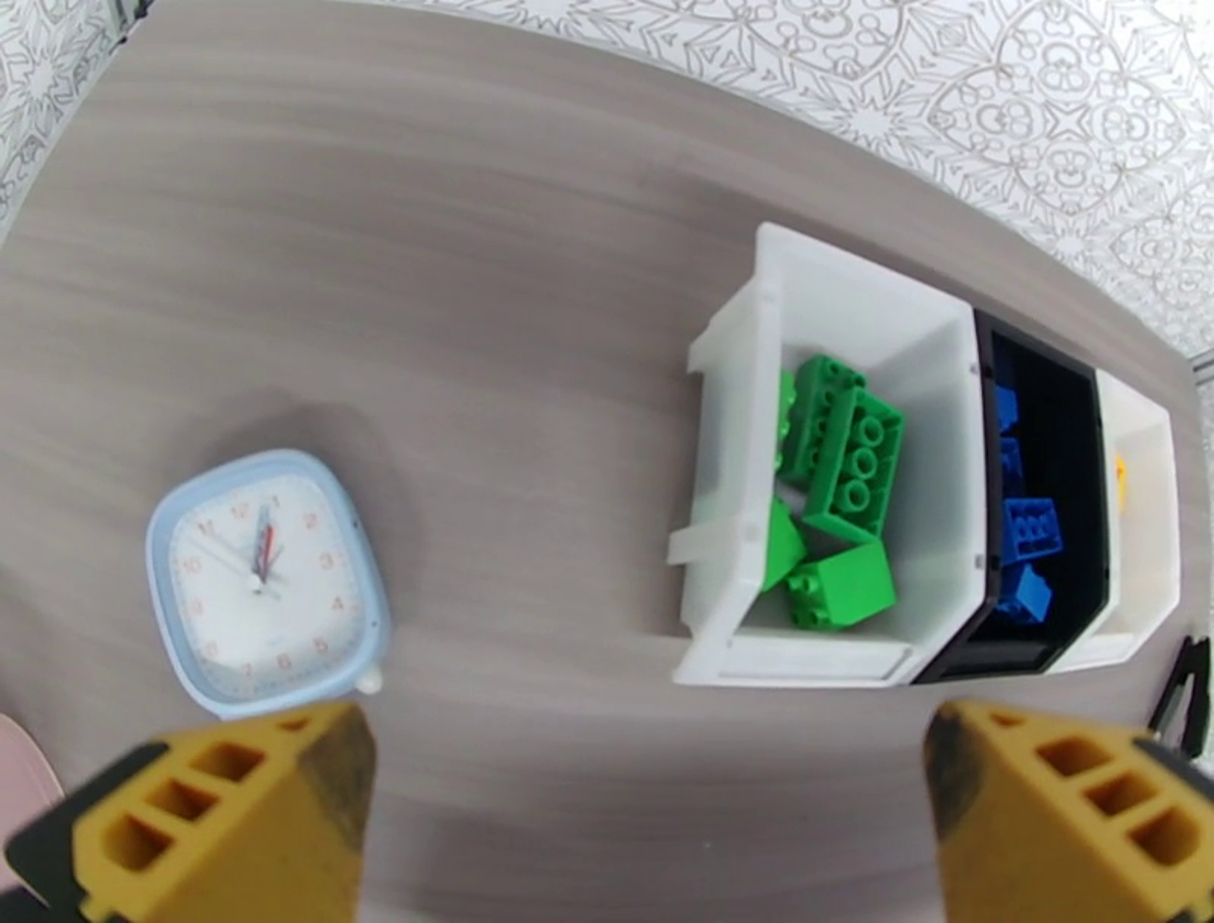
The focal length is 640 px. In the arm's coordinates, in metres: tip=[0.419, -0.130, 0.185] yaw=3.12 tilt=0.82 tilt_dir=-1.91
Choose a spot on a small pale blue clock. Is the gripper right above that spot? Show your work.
Small pale blue clock: at (266, 579)
Where the gripper would land: (503, 671)
Offset right in the image: about -0.095 m
Offset up in the image: about 0.028 m
Image right, in the arm's axes = (cos(yaw), sin(yaw)) = (cos(3.12), sin(3.12)) = (-1.000, 0.022)
Image up, in the arm's axes = (-sin(yaw), cos(yaw)) = (-0.022, -1.000)
Move = offset right * image right + offset up * image up = -0.095 * (-1.000, 0.022) + 0.028 * (-0.022, -1.000) = (0.094, -0.030) m
Target = tip + move = (0.419, -0.130) + (0.094, -0.030) = (0.513, -0.160) m
Length of the move = sqrt(0.094^2 + (-0.030)^2) = 0.099 m
Lined up (within 0.02 m)? 0.099 >= 0.02, so no
